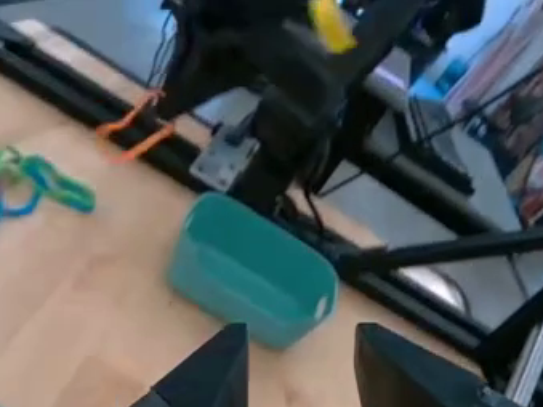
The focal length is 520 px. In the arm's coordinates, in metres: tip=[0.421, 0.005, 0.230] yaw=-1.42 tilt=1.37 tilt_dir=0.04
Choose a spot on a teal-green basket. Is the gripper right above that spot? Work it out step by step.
Teal-green basket: pixel (250, 271)
Where the gripper would land: below the picture
Offset right in the picture ≈ 0.097 m
Offset up in the picture ≈ 0.365 m
Picture right, in the arm's axes = (cos(yaw), sin(yaw)) = (cos(-1.42), sin(-1.42)) = (0.150, -0.989)
Picture up, in the arm's axes = (-sin(yaw), cos(yaw)) = (0.989, 0.150)
Move = offset right · picture right + offset up · picture up = 0.097 · (0.150, -0.989) + 0.365 · (0.989, 0.150) = (0.376, -0.041) m
New position = tip + move = (0.421, 0.005) + (0.376, -0.041) = (0.797, -0.036) m
Length of the move = √(0.376² + (-0.041)²) = 0.378 m
Lined up (within 0.02 m)? 0.378 ≥ 0.02, so no
